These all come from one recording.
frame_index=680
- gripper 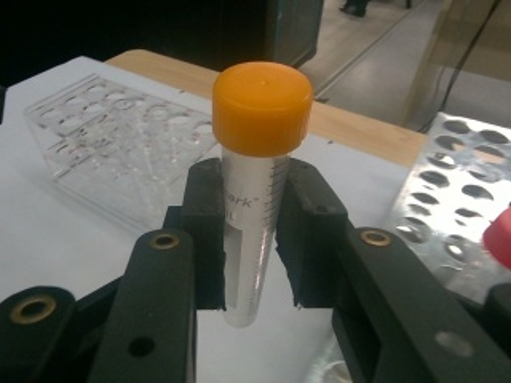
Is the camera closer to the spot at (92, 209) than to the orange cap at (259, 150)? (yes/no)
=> No
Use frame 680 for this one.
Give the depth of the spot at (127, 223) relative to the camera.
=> I'd say 11.1 inches.
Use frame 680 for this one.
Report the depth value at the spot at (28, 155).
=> Close to 13.2 inches.
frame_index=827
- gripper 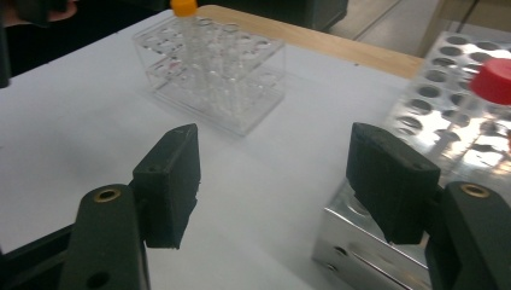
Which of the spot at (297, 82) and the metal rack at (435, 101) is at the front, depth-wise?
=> The metal rack at (435, 101), by the look of it.
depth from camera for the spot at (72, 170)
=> Its depth is about 10.3 inches.
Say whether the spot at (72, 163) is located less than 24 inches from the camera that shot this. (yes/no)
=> Yes
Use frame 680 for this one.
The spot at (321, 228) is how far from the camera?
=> Approximately 3.0 inches.
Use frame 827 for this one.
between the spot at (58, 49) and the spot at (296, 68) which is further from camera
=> The spot at (58, 49).
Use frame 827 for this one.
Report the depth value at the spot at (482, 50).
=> Looks like 9.1 inches.
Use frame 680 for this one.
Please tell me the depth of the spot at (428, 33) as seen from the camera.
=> About 101.0 inches.
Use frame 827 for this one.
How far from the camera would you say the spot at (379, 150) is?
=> Looks like 3.3 inches.
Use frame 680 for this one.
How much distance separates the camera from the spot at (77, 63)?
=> Roughly 19.4 inches from the viewpoint.
